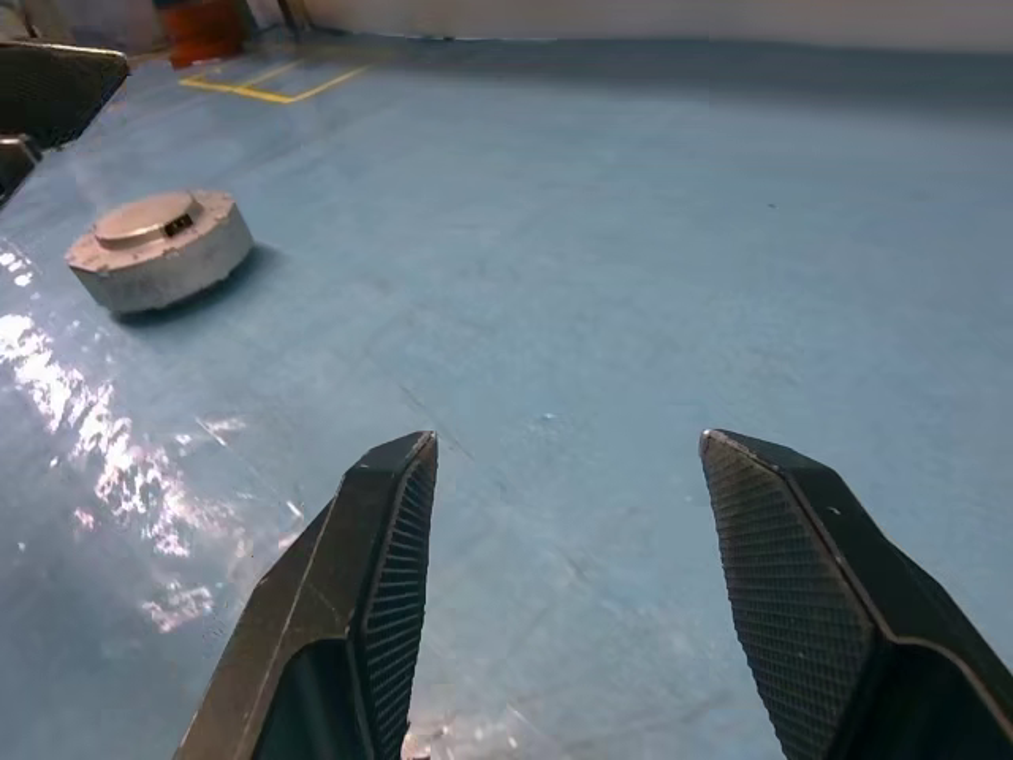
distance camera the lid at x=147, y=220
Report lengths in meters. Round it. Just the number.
0.37
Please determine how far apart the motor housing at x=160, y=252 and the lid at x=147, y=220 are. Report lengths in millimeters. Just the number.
31
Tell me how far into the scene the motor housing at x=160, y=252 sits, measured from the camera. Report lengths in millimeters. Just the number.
350
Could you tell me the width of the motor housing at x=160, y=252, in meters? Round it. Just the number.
0.10
